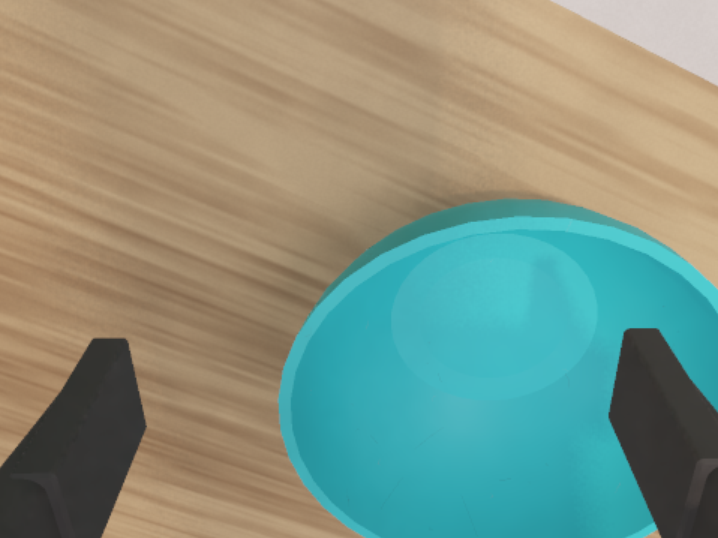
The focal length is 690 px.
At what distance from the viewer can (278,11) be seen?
16.5cm

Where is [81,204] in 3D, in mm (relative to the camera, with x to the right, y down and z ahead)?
(-78, -18, 197)

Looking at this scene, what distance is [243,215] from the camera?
195 millimetres

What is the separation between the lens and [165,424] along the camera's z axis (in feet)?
0.789

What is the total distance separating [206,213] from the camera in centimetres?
19.6

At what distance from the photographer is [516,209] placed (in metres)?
0.144

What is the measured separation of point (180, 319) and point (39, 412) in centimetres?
6.7

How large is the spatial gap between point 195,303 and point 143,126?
0.057m

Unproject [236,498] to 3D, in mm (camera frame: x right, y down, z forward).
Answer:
(-45, 84, 258)

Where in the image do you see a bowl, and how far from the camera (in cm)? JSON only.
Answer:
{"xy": [496, 382], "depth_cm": 21.7}

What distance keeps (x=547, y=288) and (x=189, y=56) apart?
4.59 inches

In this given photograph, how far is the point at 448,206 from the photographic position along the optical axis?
19.0 cm

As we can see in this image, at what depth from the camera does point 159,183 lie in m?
0.192

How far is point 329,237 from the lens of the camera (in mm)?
198
